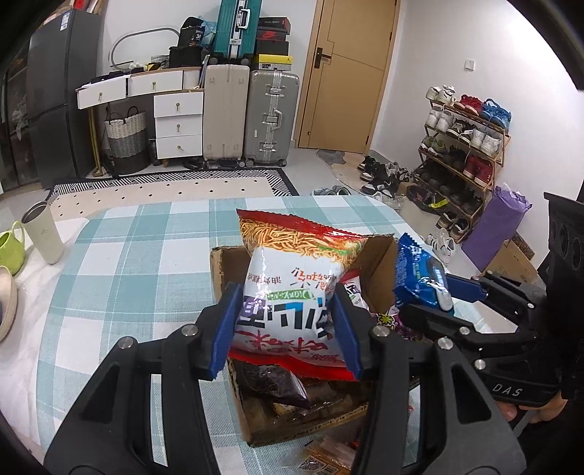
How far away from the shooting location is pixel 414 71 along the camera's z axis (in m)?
2.13

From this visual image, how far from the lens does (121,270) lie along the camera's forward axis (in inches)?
12.64

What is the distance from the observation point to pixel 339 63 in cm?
231.5

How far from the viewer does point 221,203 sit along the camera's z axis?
1.745 ft

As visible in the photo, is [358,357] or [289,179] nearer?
[358,357]

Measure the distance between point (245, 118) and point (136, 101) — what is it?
1.23 metres

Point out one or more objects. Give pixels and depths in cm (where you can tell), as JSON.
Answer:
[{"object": "blue checked cloth", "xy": [127, 274], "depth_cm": 31.9}, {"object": "Oreo packet", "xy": [420, 277]}, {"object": "beige tumbler", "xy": [42, 234]}, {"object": "green mug", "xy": [11, 249]}, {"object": "open cardboard box", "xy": [223, 270]}]

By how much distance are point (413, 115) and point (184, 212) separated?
3056 mm

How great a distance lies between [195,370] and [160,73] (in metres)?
1.92

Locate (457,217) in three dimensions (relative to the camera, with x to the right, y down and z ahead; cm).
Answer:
(160.3, -11.0, 165.6)

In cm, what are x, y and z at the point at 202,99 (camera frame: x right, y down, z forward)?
(-65.6, -100.6, 145.7)

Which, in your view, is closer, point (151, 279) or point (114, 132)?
point (151, 279)

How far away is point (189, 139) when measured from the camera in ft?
5.41

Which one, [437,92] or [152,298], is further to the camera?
[437,92]

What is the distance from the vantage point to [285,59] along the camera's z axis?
1583mm

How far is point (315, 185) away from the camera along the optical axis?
77.01 inches

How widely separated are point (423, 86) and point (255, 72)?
7.171ft

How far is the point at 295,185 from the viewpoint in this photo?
1.87m
